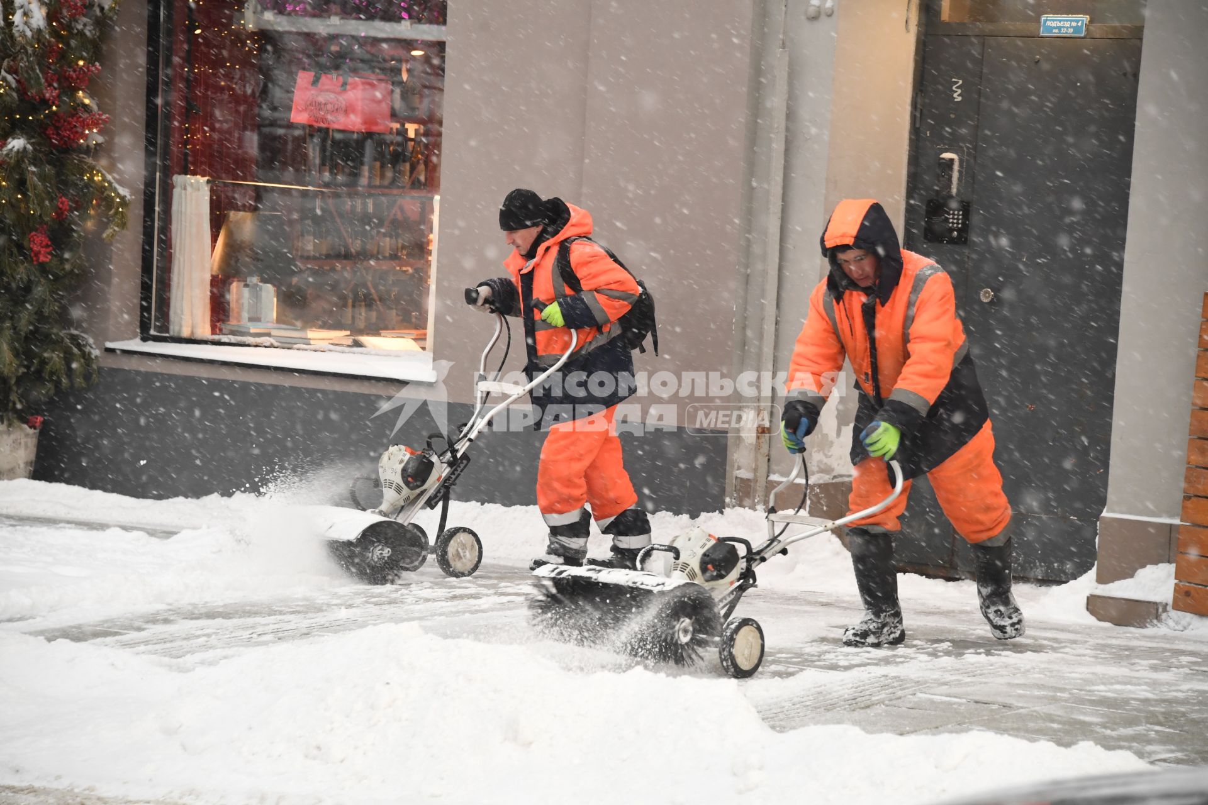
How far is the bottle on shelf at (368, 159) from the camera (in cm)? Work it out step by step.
Edges: (368, 137), (366, 186)
True size ≈ 35.2 cm
Size in pixels = √((368 − 366)² + (186 − 137)²) = 49 px
Focal length ≈ 2380 px
Depth = focal length × true size ÷ size in pixels = 2380 × 35.2 ÷ 49 = 1709.7 cm
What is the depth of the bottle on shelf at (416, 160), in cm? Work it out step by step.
Edges: (417, 136), (417, 189)
True size ≈ 37.7 cm
Size in pixels = 189 − 136 = 53 px
Depth = focal length × true size ÷ size in pixels = 2380 × 37.7 ÷ 53 = 1692.9 cm
